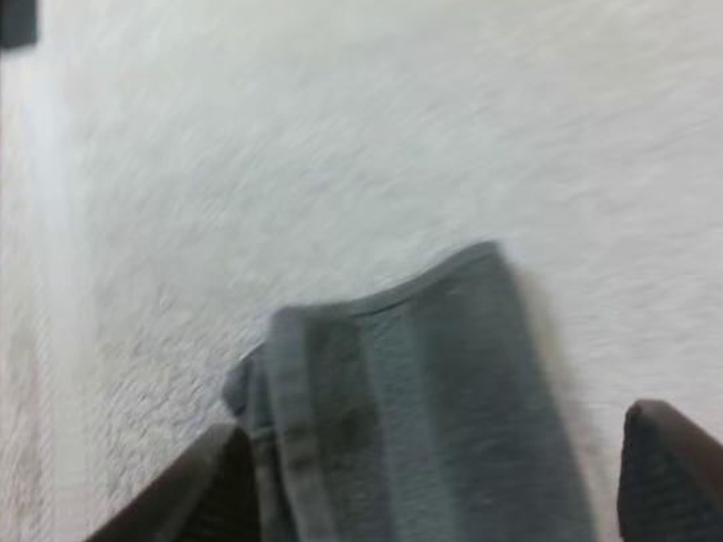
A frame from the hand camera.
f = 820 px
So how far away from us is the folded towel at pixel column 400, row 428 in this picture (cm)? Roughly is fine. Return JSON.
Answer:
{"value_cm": 35}
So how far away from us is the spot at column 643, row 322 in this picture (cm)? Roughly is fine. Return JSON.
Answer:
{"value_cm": 36}
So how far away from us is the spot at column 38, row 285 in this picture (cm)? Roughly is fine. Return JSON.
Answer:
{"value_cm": 41}
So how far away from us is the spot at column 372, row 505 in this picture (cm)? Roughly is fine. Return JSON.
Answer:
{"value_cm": 34}
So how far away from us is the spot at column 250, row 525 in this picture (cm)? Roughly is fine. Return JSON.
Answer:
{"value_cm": 10}
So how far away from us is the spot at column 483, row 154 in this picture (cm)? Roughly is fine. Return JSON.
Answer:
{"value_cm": 39}
